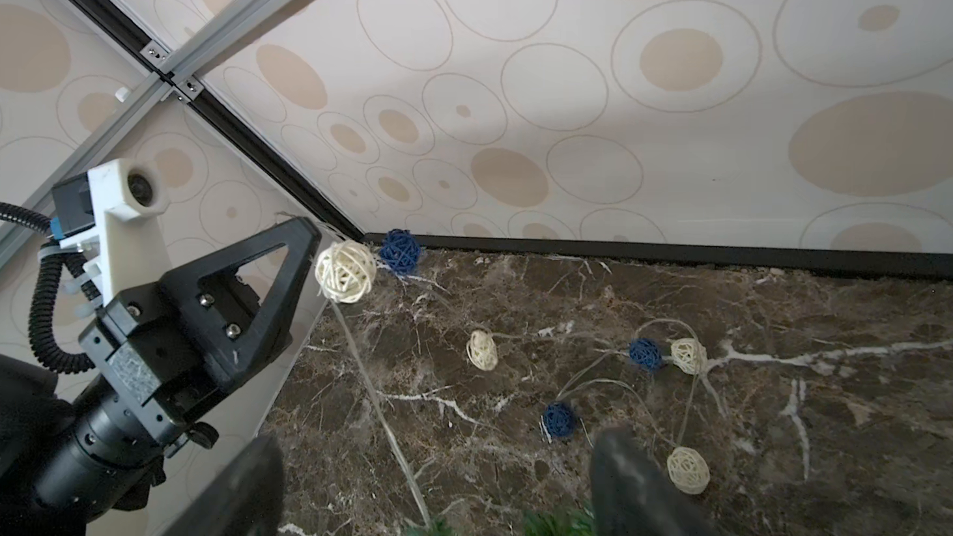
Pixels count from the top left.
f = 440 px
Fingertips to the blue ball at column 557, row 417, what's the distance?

Roughly 39.7 cm.

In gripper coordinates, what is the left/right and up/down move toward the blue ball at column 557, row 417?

Right 12.0 cm, then down 28.8 cm.

